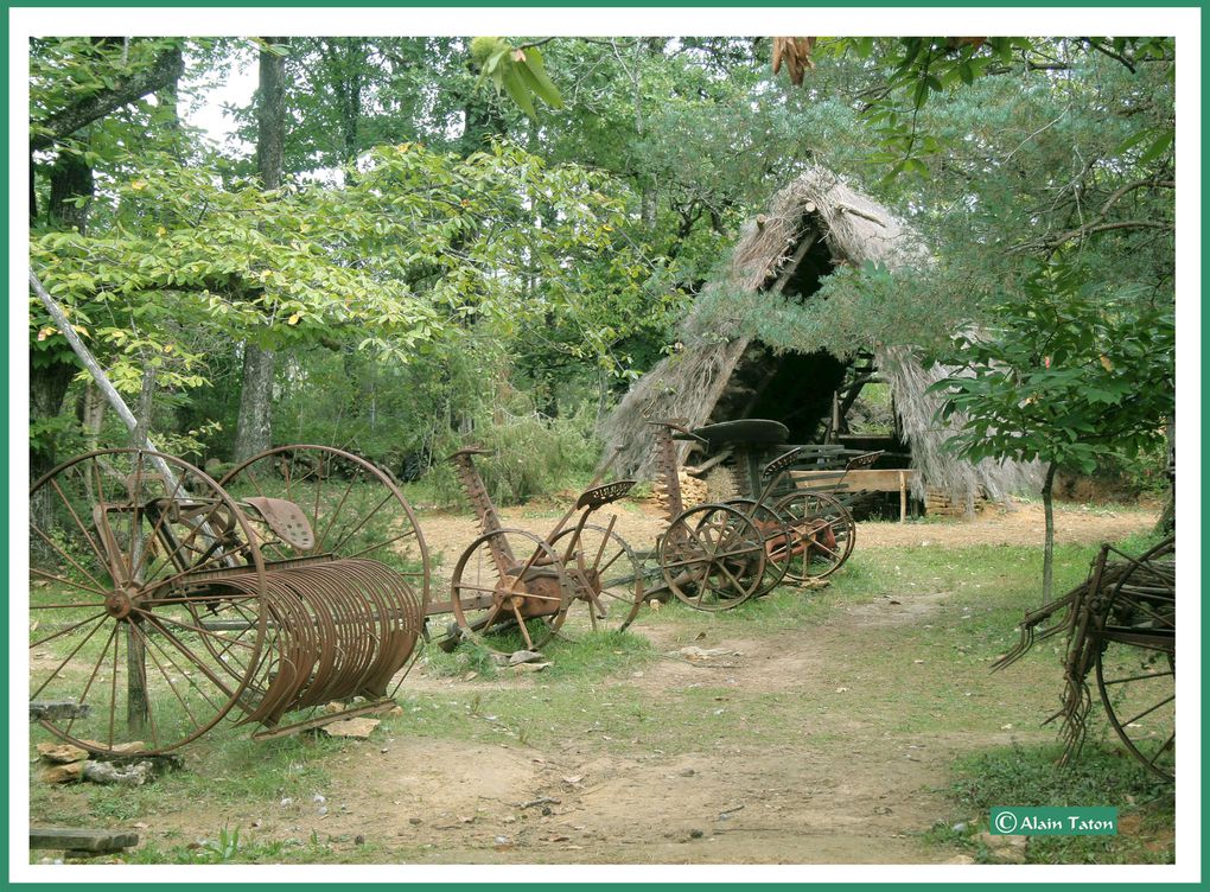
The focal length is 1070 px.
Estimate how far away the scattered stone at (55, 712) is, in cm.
587.1
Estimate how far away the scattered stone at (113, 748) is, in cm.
523.2
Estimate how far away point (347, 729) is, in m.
5.762
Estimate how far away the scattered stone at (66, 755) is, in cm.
525.8
